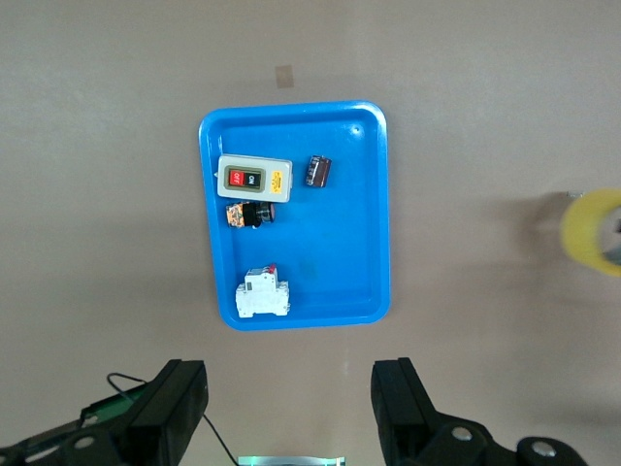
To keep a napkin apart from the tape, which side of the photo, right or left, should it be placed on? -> left
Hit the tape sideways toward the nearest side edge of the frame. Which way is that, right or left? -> right
